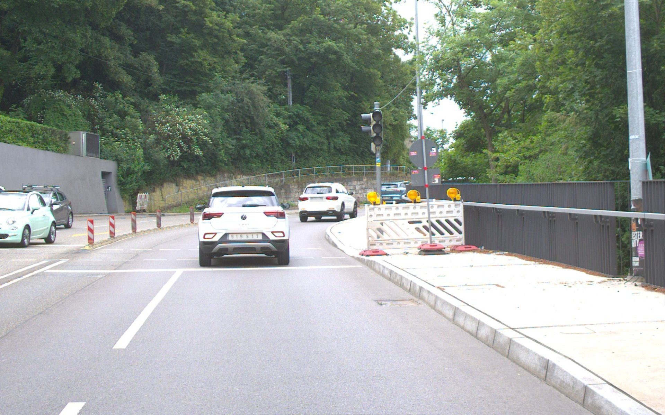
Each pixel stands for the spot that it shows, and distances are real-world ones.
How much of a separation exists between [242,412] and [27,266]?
16.0 meters

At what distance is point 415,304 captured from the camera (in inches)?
608

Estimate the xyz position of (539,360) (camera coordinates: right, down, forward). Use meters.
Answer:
(1.70, 1.28, 9.67)

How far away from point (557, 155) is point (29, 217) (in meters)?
13.7

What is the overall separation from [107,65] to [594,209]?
58411mm

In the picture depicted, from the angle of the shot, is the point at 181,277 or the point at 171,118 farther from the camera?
the point at 171,118

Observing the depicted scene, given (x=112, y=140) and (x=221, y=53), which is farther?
(x=221, y=53)

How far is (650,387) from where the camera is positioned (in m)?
8.06

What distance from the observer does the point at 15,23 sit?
62.3 meters

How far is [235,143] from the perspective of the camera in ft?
240

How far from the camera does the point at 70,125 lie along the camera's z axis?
63.0 meters

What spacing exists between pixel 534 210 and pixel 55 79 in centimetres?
5371

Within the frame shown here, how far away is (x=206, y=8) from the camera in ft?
242

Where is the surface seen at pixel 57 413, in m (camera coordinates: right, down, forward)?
(-1.87, 1.43, 8.13)

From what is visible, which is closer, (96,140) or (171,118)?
(96,140)

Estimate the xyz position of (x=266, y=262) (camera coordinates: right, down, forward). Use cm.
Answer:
(-130, 120, 2420)

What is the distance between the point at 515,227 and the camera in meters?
22.7

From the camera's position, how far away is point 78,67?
62.1 metres

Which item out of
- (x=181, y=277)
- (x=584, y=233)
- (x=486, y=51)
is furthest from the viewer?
(x=486, y=51)

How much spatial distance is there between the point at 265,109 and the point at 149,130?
11309mm

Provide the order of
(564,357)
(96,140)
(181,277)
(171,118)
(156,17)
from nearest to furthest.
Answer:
(564,357) → (181,277) → (96,140) → (171,118) → (156,17)

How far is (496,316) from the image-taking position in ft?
40.2

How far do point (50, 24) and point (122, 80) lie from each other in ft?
39.0
